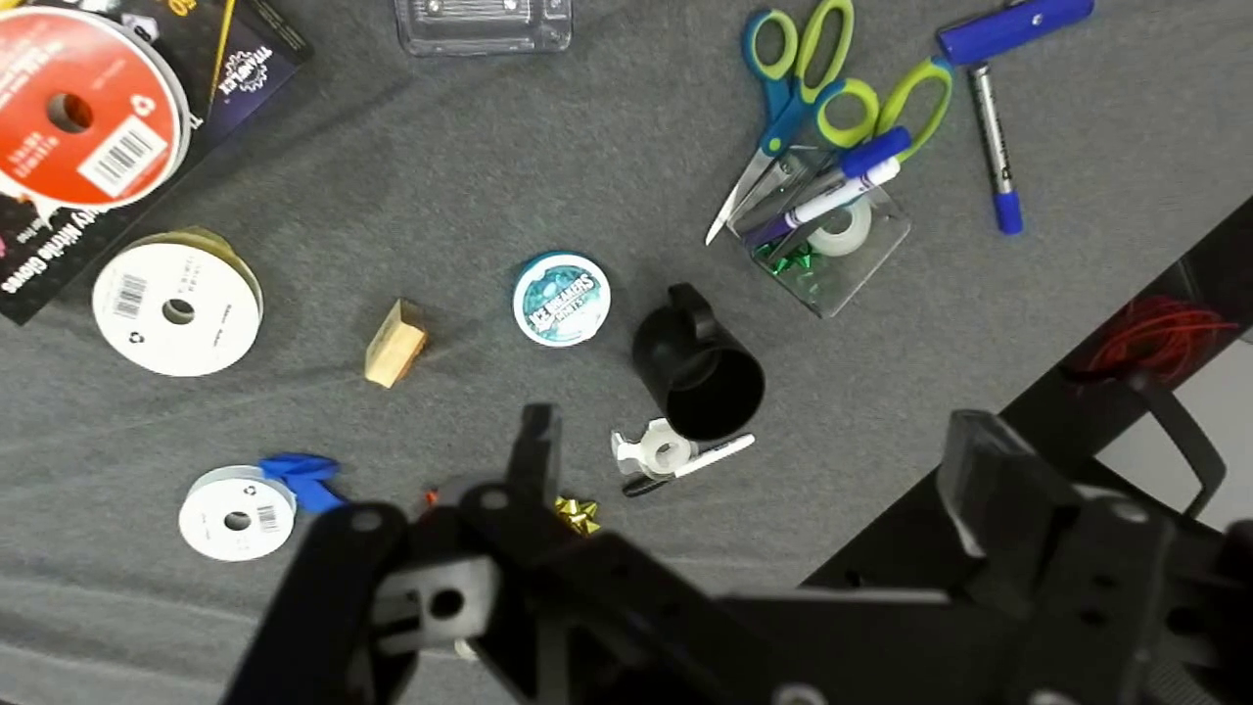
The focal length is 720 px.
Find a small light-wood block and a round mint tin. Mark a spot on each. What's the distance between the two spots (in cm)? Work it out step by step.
Small light-wood block: at (397, 341), depth ≈ 51.3 cm
Round mint tin: at (563, 285), depth ≈ 56.2 cm
Offset across the image ≈ 12.2 cm
Depth offset = 56.2 − 51.3 = 4.9 cm
Total distance = √(offset across the image² + depth offset²) = √(12.2² + 4.9²) = 13.1 cm
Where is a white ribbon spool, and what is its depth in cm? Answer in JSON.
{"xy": [237, 517], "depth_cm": 58.4}
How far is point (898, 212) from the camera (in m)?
0.609
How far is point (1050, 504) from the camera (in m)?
0.124
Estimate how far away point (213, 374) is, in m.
0.539
